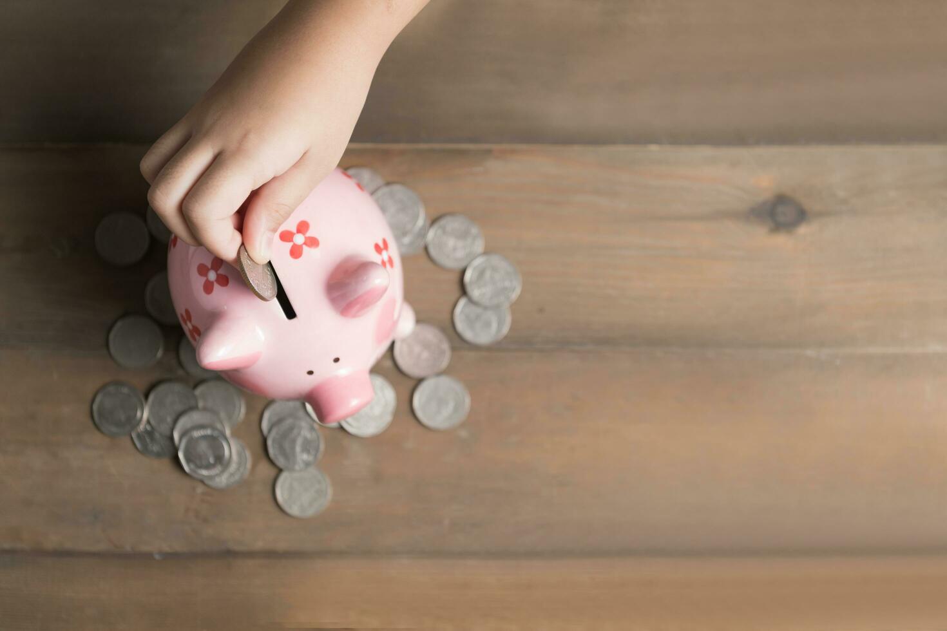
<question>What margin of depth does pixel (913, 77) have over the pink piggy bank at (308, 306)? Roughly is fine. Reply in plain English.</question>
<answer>Around 13 cm deeper.</answer>
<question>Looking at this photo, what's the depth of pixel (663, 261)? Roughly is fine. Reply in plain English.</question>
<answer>Somewhere near 56 cm.</answer>
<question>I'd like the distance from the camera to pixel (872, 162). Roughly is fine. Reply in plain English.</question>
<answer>57 cm.</answer>
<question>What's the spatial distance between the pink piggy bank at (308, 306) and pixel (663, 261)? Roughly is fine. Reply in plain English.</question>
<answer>approx 19 cm</answer>
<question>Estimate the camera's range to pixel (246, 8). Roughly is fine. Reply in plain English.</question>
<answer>Maybe 55 cm.</answer>
